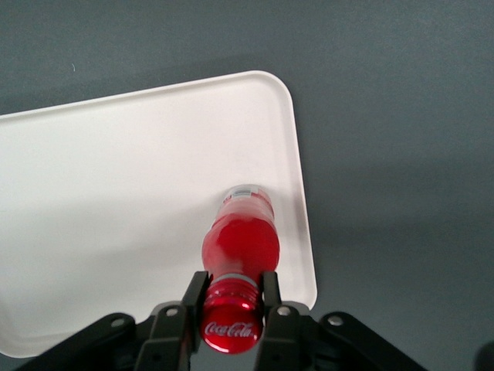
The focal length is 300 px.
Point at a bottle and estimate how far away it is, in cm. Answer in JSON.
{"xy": [241, 245], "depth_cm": 17.1}
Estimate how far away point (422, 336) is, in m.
0.354
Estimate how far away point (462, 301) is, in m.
0.343
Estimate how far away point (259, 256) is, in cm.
16.9
